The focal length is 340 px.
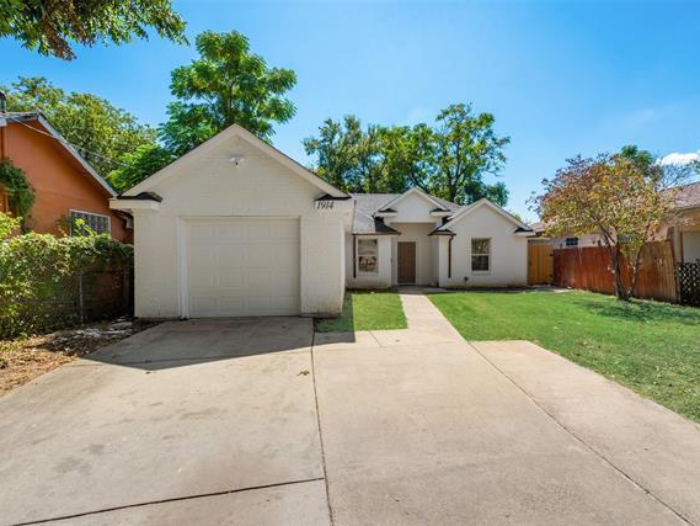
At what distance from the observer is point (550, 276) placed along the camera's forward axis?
17.5m

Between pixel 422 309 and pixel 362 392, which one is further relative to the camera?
pixel 422 309

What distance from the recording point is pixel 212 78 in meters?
19.1

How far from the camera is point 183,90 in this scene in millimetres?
19732

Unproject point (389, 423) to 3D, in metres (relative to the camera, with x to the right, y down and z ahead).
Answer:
(0.41, 1.63, 3.45)

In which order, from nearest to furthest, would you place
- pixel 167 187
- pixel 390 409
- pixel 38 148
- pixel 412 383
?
pixel 390 409
pixel 412 383
pixel 167 187
pixel 38 148

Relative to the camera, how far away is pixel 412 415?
359 centimetres

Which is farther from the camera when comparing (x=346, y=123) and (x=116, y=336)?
(x=346, y=123)

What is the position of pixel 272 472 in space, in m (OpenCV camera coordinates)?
(-0.61, 1.65, 2.73)

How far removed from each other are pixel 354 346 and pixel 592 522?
4415 millimetres

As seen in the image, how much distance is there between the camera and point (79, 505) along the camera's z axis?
2442 millimetres

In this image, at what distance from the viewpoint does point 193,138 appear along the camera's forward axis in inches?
744

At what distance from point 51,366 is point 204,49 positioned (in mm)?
19183

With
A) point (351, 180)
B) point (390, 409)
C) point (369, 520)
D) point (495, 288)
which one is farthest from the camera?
point (351, 180)

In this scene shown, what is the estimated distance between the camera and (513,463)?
107 inches

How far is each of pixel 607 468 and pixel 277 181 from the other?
26.6 feet

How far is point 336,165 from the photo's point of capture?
3621 centimetres

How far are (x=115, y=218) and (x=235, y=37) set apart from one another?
460 inches

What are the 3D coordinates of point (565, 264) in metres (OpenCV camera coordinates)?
(10.62, 0.05, 16.21)

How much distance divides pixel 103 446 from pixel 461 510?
10.2 ft

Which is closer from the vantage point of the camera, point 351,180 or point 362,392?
point 362,392

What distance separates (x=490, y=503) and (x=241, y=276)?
7753mm

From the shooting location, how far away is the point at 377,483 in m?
2.54
